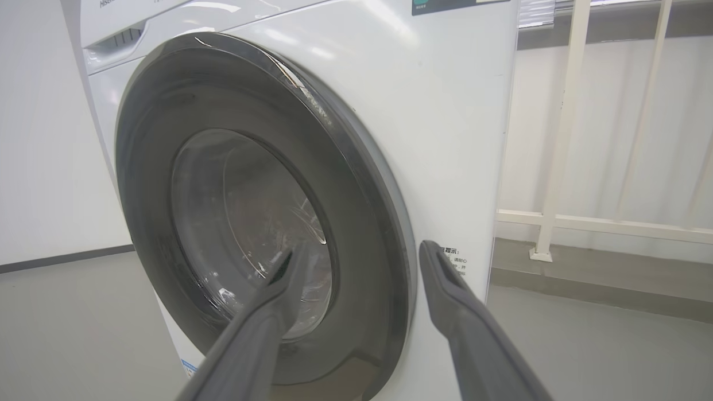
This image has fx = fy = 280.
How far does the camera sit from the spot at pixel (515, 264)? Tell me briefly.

About 1.039 m.

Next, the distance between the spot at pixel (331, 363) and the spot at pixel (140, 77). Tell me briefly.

I get 0.395 m.

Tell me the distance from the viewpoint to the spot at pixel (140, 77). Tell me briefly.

The camera is 0.324 m from the spot at pixel (140, 77).

